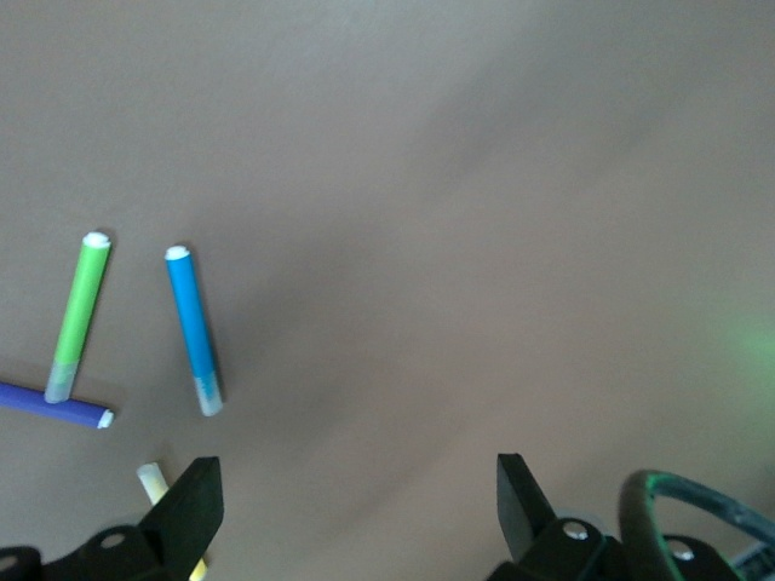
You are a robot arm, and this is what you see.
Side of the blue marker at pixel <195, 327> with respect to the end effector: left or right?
Left
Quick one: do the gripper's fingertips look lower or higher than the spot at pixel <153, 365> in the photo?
Lower
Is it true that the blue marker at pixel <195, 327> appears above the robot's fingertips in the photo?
Yes
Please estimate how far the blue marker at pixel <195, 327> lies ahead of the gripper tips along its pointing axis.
17.3 centimetres
